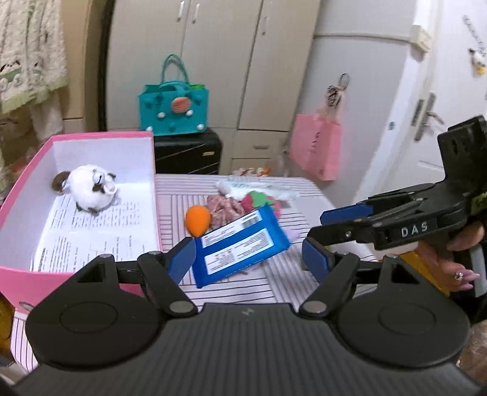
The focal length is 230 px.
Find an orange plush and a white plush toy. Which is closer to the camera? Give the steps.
Orange plush: pixel (198, 216), depth ≈ 34.0 cm
White plush toy: pixel (92, 186), depth ≈ 29.9 cm
Comparison: 29.9 < 34.0
Closer to the camera: white plush toy
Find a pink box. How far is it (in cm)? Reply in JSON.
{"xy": [125, 154], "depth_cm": 37.4}
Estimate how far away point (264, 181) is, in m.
0.531
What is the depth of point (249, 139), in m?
1.324
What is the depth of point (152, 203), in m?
0.379
